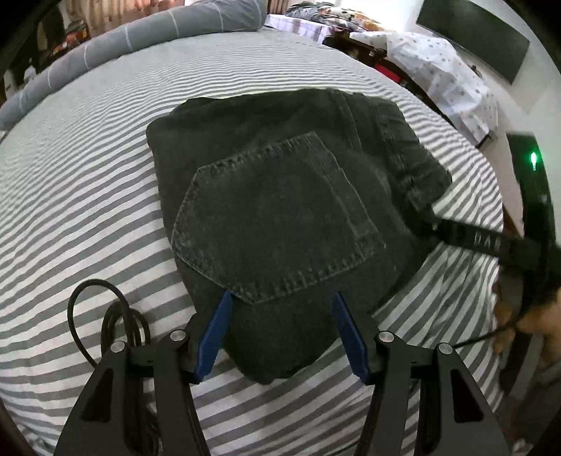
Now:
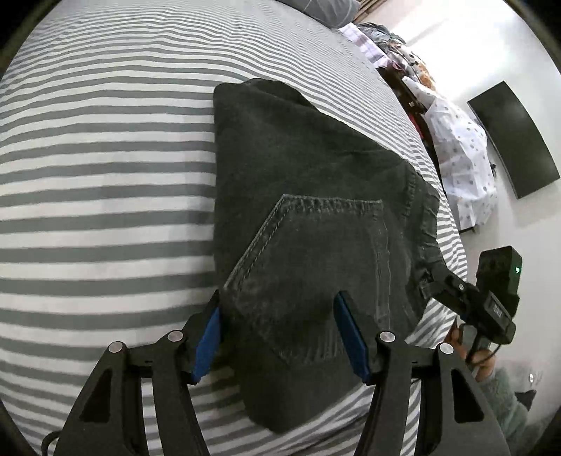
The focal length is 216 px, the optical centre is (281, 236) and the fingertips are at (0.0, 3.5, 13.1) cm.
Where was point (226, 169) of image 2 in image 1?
[159, 177]
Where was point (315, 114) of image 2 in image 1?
[218, 102]
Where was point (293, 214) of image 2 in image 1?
[209, 178]
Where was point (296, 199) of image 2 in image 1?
[209, 166]
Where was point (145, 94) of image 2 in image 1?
[107, 161]
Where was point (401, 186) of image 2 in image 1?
[331, 110]
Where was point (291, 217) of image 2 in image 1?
[207, 180]
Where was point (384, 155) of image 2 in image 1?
[292, 96]
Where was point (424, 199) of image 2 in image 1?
[372, 111]
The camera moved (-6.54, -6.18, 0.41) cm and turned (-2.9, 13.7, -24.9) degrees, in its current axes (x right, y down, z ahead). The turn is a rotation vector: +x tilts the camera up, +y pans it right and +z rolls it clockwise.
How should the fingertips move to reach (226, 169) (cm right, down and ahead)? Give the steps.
Same point in image 1: (159, 177)
Lens distortion: too large to triangulate
Depth by eye ≈ 12.8 cm
Right of the camera ≈ -3.5 cm
Down from the camera ≈ -4.2 cm
From the fingertips = (right, down, depth) − fingertips = (-3.5, -4.2, 12.8) − (0.0, 3.5, 13.1) = (-3.5, -7.7, -0.3) cm
Would the fingertips close on that exact spot? no
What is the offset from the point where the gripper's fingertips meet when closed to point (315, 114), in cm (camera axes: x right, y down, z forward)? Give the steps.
Same point in image 1: (218, 102)
Lens distortion: large, but it has little effect on this depth
Without the rotation = (218, 102) rotated by (2.9, -13.7, 24.9) degrees = (230, 49)
Parallax in x = 230 − 315 = -85 px
Pixels from centre = 230 − 281 = -51 px
Depth = (focal length × move right − pixels from centre × move ahead) ÷ parallax = (216 × (-6.54) − (-51) × 0.41) ÷ (-85) = (-1412.64 − (-20.91)) ÷ (-85) = -1391.73 ÷ (-85) = 16.4 cm
Right of the camera ≈ 2.9 cm
Down from the camera ≈ -10.6 cm
From the fingertips = (right, down, depth) − fingertips = (2.9, -10.6, 16.4) − (0.0, 3.5, 13.1) = (2.9, -14.1, 3.3) cm
Would the fingertips close on that exact spot? no
